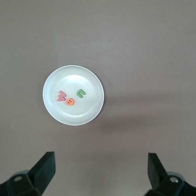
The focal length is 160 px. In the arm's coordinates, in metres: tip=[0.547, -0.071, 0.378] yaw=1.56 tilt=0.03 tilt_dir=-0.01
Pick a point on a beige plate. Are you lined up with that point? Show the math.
Beige plate: at (73, 117)
Going straight down, the gripper lands at: (109, 99)
Offset right in the image ≈ -0.122 m
Offset up in the image ≈ -0.060 m
Image right, in the arm's axes = (cos(yaw), sin(yaw)) = (cos(1.56), sin(1.56)) = (0.011, 1.000)
Image up, in the arm's axes = (-sin(yaw), cos(yaw)) = (-1.000, 0.011)
Move = offset right · image right + offset up · image up = -0.122 · (0.011, 1.000) + (-0.060) · (-1.000, 0.011) = (0.059, -0.123) m
Target = tip + move = (0.547, -0.071) + (0.059, -0.123) = (0.606, -0.194) m
Length of the move = √(0.059² + (-0.123)²) = 0.136 m
Lined up (within 0.02 m)? 0.136 ≥ 0.02, so no
